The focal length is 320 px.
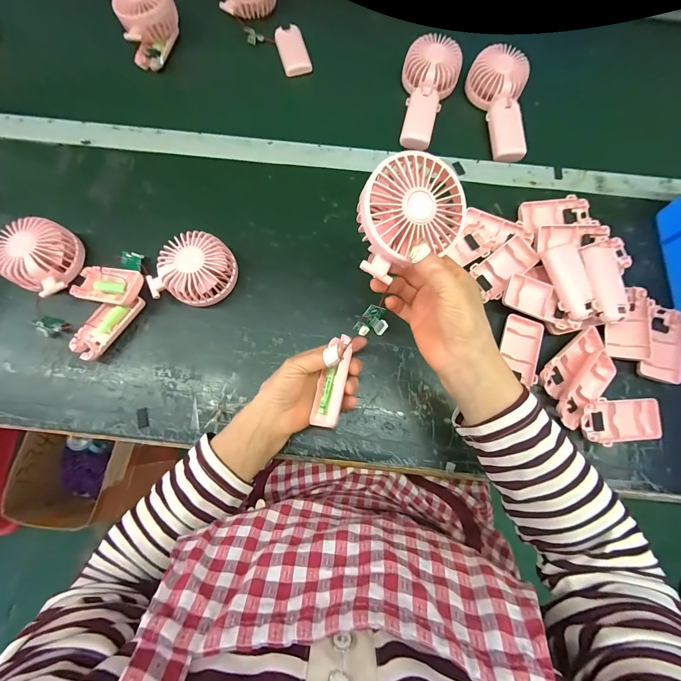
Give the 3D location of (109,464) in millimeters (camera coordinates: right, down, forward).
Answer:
(-516, 277, 710)

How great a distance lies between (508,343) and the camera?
0.39 meters

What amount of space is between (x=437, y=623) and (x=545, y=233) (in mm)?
442

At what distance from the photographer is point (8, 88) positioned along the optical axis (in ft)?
1.86

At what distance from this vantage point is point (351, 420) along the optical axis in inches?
14.86

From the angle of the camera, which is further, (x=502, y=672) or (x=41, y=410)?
(x=41, y=410)

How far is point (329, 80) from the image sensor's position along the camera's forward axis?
59.2cm

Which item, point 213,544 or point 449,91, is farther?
point 449,91

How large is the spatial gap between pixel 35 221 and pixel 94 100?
51.5cm

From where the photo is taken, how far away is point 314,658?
0.18m

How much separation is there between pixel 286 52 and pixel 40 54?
1.624ft

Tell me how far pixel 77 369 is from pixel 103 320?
0.07m

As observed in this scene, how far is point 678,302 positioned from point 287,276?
1.657 feet

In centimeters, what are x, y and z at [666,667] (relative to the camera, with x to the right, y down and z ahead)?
(18.9, 18.9, 18.4)

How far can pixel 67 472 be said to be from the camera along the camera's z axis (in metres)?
0.79

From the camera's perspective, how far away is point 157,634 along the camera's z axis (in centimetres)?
17.5

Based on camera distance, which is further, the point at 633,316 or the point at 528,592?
the point at 633,316

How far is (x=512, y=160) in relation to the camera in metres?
0.48

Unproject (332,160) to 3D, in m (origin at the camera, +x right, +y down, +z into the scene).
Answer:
(-0.012, -0.262, 0.461)

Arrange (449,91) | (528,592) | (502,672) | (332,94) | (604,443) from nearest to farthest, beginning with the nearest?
(502,672) → (528,592) → (604,443) → (449,91) → (332,94)

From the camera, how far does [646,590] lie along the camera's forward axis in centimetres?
22.7

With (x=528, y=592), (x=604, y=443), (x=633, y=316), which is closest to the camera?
(x=528, y=592)

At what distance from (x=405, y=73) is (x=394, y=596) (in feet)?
2.16
